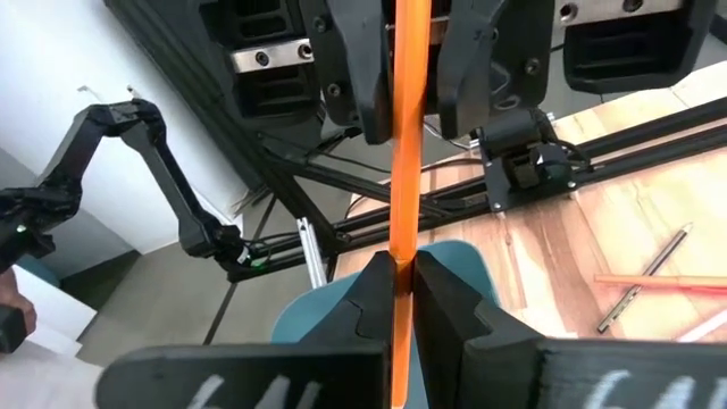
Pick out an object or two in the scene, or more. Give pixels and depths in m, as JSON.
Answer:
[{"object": "orange pencil", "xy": [402, 135], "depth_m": 0.090}]

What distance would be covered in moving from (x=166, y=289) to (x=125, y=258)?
48.39 inches

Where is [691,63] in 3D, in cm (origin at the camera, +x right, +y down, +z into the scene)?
(11.5, -5.1, 13.1)

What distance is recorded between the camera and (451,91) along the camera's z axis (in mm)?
82

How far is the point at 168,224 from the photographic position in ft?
11.077

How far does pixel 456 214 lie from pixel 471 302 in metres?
0.553

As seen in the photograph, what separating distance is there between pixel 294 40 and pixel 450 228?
50.4 centimetres

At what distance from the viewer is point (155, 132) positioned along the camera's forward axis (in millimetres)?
681

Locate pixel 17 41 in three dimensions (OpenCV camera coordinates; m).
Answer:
(-2.158, -0.999, 2.246)

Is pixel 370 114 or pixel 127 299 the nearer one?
pixel 370 114

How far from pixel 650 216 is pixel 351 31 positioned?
1.655ft

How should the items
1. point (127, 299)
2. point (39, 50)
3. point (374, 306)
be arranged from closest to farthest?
point (374, 306)
point (39, 50)
point (127, 299)

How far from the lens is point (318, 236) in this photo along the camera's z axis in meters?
0.685

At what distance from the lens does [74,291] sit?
3.993 metres

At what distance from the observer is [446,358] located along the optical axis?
67 mm

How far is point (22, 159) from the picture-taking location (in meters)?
2.856

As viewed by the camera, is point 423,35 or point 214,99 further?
point 214,99

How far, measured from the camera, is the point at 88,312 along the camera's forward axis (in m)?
3.246
